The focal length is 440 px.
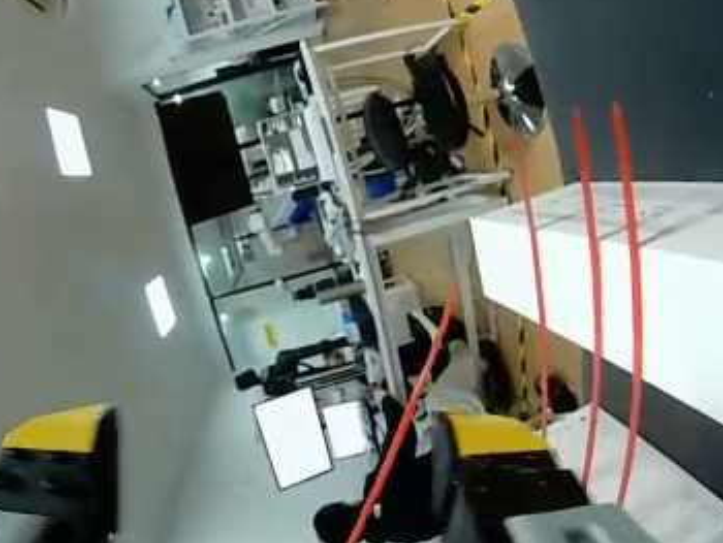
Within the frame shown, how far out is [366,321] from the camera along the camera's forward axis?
1917mm

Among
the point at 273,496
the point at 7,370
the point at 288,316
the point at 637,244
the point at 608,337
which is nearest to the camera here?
the point at 637,244

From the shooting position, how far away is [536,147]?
1576mm

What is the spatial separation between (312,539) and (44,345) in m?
2.270

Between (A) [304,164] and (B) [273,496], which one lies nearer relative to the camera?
(A) [304,164]

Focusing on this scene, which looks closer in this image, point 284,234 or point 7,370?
point 7,370

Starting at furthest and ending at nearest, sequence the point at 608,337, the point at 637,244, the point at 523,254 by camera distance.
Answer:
the point at 523,254 > the point at 608,337 > the point at 637,244

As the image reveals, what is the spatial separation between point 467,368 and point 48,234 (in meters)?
2.823

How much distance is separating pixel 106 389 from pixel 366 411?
6.404ft

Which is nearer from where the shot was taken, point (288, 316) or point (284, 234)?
point (284, 234)

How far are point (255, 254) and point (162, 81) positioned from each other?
2734 millimetres

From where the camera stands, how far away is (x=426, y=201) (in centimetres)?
177.1

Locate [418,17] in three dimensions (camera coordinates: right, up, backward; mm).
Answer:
(369, 1370, -2098)

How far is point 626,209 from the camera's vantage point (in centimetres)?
15.1

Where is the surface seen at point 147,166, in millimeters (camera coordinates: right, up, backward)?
(-2666, 1310, -4885)

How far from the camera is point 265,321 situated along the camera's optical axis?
608.2cm

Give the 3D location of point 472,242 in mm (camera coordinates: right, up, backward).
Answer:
(661, 160, -2535)

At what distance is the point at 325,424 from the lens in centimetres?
243.0

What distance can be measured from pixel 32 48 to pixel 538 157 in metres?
3.587

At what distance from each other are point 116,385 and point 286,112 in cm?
250.8

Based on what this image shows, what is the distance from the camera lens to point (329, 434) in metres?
2.441

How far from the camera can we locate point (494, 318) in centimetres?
247.0

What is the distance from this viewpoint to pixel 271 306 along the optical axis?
605.8cm
